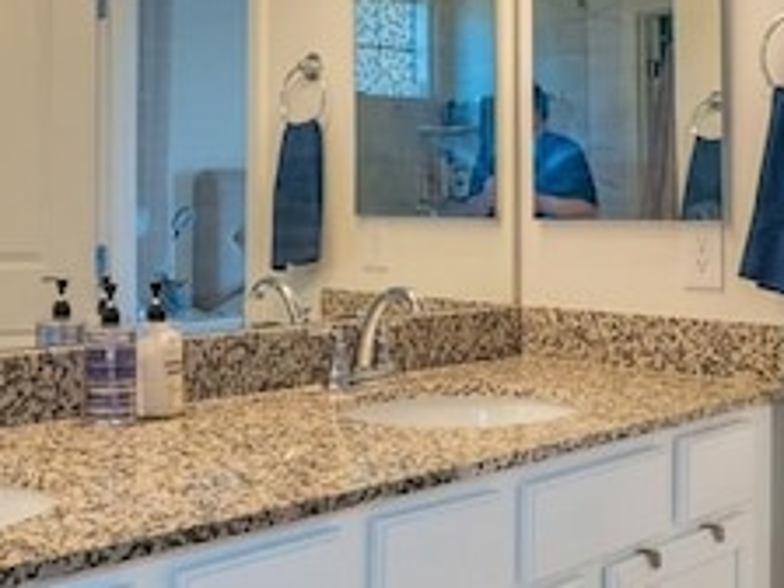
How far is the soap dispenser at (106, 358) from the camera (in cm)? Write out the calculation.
Edge pixels: (110, 275), (110, 423)
Actual span ≈ 20.8 cm
Apparent span = 423 − 275 = 148 px
Focal length ≈ 1190 px
Distance = focal length × actual span ÷ apparent span = 1190 × 20.8 ÷ 148 = 167.2 cm
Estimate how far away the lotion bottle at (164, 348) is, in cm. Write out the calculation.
Edge pixels: (159, 280), (159, 418)
Actual span ≈ 20.2 cm
Apparent span = 418 − 280 = 138 px
Distance = focal length × actual span ÷ apparent span = 1190 × 20.2 ÷ 138 = 174.2 cm
